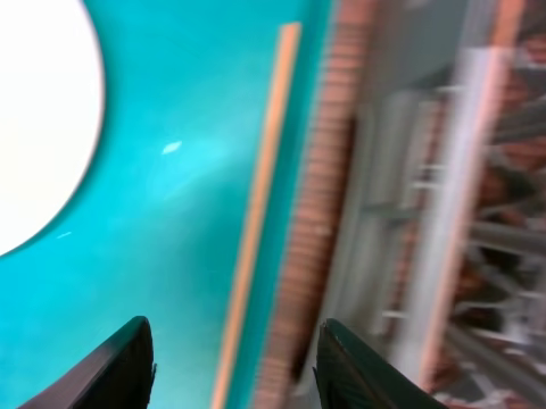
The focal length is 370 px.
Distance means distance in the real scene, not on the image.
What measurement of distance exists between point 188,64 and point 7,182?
11.8 cm

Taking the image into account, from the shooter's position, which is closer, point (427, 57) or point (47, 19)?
point (427, 57)

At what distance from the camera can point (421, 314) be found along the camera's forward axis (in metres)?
0.118

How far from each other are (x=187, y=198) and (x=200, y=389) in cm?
11.2

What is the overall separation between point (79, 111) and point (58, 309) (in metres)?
0.114

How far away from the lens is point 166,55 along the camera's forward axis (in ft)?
0.657

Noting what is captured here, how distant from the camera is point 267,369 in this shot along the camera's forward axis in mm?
215

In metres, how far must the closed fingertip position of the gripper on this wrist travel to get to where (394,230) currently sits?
0.083

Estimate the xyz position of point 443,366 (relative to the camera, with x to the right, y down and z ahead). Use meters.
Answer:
(0.094, 0.090, 0.216)

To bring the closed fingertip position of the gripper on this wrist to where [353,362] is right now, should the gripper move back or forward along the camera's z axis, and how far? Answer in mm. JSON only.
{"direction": "back", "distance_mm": 23}

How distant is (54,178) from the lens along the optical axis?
0.184 metres

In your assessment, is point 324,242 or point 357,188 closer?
point 357,188

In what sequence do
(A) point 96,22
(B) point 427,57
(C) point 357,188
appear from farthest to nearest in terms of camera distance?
(A) point 96,22
(C) point 357,188
(B) point 427,57

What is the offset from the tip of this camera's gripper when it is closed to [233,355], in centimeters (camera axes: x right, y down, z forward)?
(-1.2, 5.2, 11.6)

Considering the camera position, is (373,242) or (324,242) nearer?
(373,242)

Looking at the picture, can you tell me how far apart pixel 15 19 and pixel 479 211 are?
0.266 metres

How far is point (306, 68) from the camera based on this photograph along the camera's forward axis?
20.0cm

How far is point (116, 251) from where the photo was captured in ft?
0.666

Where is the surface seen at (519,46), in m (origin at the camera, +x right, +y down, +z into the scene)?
(0.131, -0.085, 0.211)

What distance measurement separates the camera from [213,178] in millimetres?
206

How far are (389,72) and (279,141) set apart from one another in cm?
6.5

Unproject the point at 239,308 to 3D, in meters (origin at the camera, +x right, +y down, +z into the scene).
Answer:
(-0.019, 0.059, 0.209)

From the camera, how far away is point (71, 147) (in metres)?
0.183

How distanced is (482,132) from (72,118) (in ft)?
0.595

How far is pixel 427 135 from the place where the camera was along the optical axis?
14.6cm

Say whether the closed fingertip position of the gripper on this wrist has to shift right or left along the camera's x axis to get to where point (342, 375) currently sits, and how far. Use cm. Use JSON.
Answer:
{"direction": "right", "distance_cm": 2.5}

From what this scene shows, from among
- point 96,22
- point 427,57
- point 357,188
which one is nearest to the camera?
point 427,57
